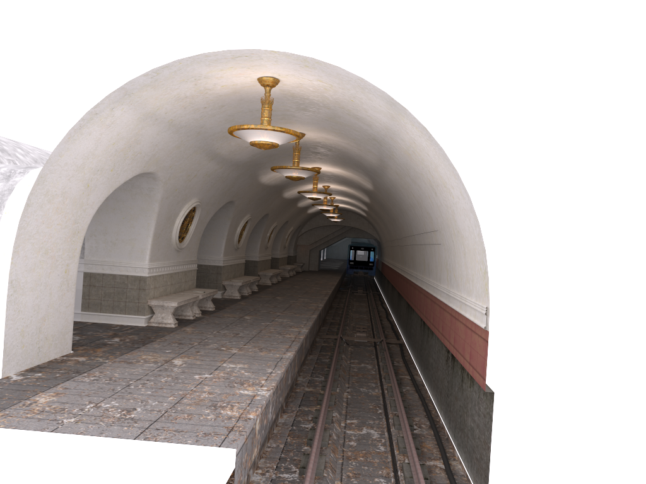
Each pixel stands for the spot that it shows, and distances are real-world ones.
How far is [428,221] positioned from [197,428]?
6.26 m

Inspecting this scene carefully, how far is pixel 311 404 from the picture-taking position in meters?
9.90

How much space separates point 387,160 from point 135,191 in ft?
15.4

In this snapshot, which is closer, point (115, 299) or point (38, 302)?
point (38, 302)

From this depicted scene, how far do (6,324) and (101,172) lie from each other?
2.44 metres

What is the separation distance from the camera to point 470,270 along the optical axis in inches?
286

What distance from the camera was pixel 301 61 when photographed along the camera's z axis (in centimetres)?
662

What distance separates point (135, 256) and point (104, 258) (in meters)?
0.64

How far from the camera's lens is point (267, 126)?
711 cm

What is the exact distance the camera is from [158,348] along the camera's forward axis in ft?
29.2

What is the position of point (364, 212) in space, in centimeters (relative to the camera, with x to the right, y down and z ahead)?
(217, -152, 2893)

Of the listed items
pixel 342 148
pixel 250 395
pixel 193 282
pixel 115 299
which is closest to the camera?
pixel 250 395

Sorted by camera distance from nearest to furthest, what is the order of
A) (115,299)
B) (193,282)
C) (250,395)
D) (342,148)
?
(250,395)
(115,299)
(342,148)
(193,282)

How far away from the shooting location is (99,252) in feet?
36.1

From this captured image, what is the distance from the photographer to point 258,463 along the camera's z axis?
710cm

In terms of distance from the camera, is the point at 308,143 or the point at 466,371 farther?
the point at 308,143

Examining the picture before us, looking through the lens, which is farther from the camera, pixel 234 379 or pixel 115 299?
pixel 115 299

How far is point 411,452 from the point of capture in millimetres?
7542

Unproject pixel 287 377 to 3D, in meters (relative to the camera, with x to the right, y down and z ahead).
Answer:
(-0.54, 2.03, 8.40)

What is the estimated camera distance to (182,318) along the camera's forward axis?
12.2 meters

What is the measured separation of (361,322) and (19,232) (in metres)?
16.4

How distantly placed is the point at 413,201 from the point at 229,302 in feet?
23.1

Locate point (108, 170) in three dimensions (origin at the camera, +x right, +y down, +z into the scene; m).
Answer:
(-3.09, -1.03, 8.07)
